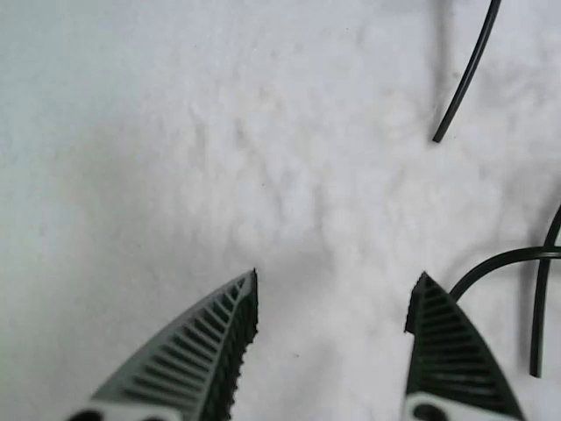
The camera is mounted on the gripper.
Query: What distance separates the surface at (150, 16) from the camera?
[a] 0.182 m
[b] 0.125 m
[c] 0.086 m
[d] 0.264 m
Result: a
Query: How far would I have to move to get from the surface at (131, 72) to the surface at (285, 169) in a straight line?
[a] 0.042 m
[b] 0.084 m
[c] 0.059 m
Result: b
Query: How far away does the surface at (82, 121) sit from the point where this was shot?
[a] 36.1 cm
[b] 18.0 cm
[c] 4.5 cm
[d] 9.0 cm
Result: b
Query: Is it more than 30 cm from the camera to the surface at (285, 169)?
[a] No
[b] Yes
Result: a
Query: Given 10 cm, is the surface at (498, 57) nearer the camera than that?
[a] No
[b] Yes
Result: a
